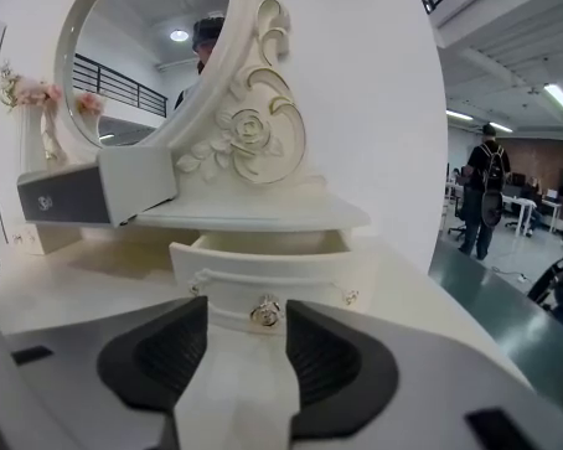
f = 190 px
Which sits in front relative to the camera, pixel <325, 196> or pixel <263, 282>?
Answer:
Pixel <263, 282>
the camera and pixel <213, 265> more than 6 centimetres apart? True or false?
Answer:
True
whats closer to the camera pixel <339, 52> or pixel <174, 255>
Answer:
Pixel <174, 255>
